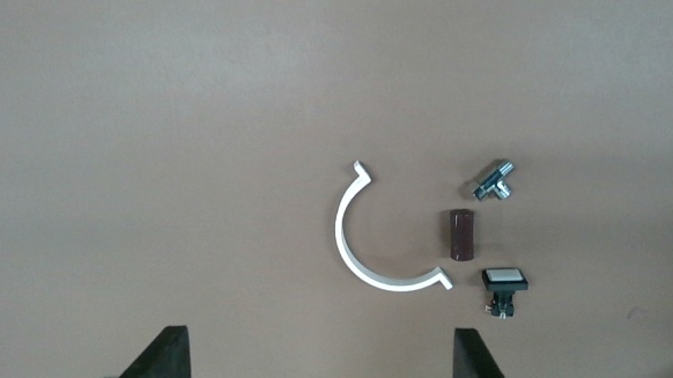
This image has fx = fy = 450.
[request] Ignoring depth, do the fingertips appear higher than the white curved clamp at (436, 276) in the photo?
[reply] no
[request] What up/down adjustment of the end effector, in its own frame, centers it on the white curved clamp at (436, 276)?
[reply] 92mm down
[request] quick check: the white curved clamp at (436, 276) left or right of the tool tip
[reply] right
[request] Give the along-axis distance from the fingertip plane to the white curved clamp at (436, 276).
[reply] roughly 401mm
